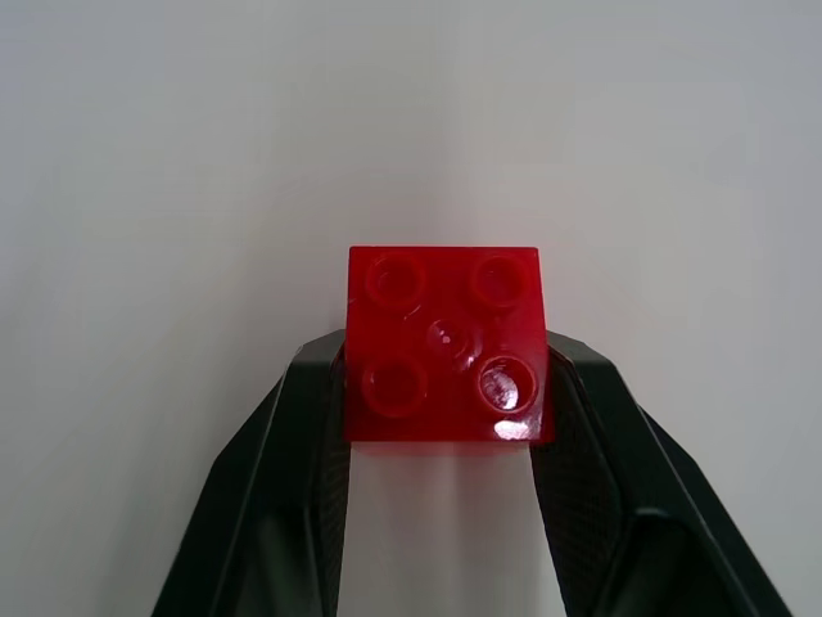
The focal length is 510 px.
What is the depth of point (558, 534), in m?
0.075
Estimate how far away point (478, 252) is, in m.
0.082
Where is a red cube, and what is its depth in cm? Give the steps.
Pixel: (446, 347)
Edges: (346, 344), (546, 344)
Size in pixels = 546 - 346 = 200 px
Actual size ≈ 3.1 cm
Depth = focal length · actual size / size in pixels = 510 · 3.1 / 200 = 7.9 cm
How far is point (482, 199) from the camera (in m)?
0.131
